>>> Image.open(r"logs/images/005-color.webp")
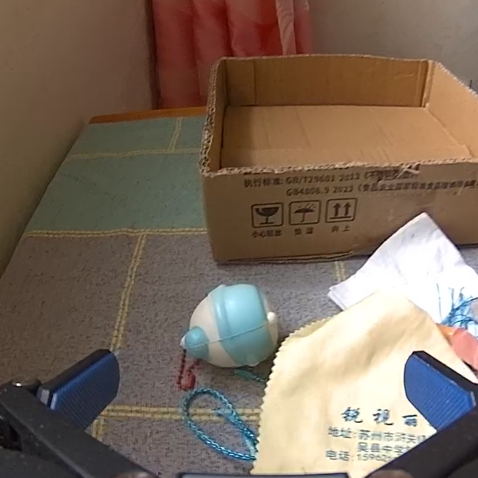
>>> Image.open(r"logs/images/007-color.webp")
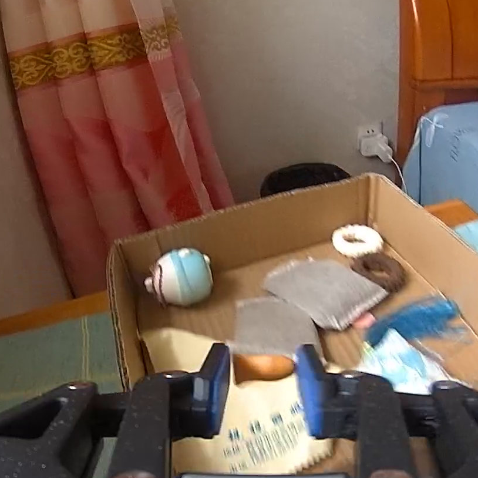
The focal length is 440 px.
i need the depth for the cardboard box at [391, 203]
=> 386 mm
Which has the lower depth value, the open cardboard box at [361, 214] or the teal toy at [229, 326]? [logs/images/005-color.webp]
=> The teal toy
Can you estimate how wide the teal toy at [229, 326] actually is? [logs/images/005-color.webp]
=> 48 mm
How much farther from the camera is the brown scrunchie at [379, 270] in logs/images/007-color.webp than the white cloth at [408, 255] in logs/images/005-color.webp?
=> 70 mm
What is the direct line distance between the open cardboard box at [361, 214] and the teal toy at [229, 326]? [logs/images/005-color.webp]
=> 122 mm
